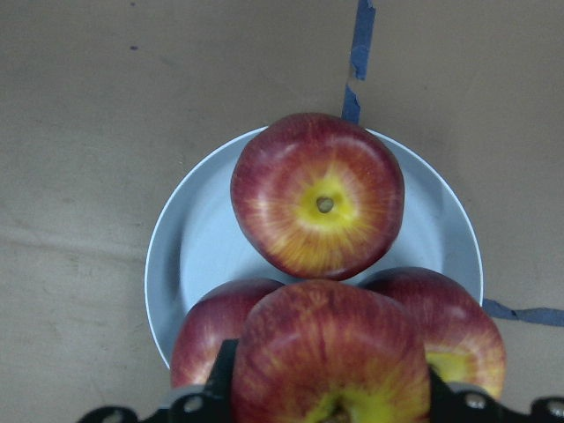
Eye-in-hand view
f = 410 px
Relative to the gripper, how far over to the left or right is the pale red-and-yellow apple at 464,348 (mm)? Just the number. Positive means right. 63
What distance along the pointing axis separates the jaws from the pale red-and-yellow apple at 464,348 (mm)? Just the number. 9
In the eye-in-hand camera, how far vertically is the pale red-and-yellow apple at 464,348 from the gripper's approach line (mm)? Just the number. Positive means up. 1
